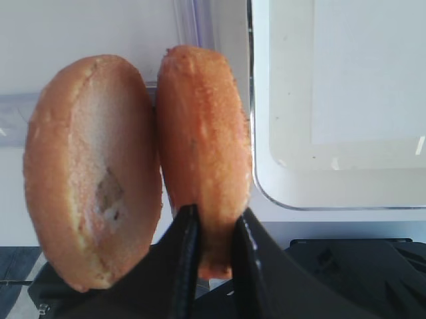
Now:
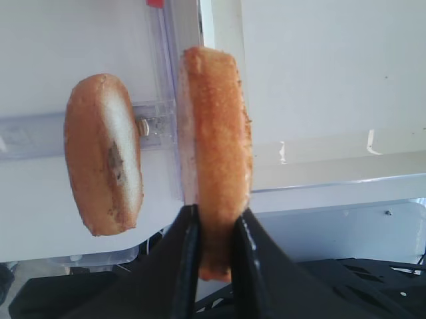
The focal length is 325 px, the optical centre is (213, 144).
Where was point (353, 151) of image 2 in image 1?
out of view
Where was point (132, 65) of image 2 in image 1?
[148, 32]
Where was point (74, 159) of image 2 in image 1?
[39, 211]
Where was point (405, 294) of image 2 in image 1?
out of view
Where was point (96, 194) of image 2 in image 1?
[76, 257]
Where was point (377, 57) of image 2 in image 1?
out of view
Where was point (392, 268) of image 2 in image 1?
out of view
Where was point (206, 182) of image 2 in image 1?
moved
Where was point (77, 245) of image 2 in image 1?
hidden
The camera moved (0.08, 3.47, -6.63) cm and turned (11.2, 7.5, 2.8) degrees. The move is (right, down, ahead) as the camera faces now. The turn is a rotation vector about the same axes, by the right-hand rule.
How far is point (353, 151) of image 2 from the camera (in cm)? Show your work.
In image 1: out of view, so can't triangulate
Estimated depth ≈ 26.9 cm
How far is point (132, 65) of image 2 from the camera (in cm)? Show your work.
In image 1: (148, 32)
Lens distortion: small
Without the rotation = (148, 32) rotated by (-11.2, -7.5, -2.8) degrees = (102, 101)
Shift in y = 101 - 65 = 36 px
Pixels from centre = 101 - 144 = -43 px
Depth = (focal length * move down - pixels from centre * move ahead) / shift = (325 * 3.47 - (-43) * (-6.63)) / 36 = (1127.75 - 285.09) / 36 = 842.66 / 36 = 23.4 cm
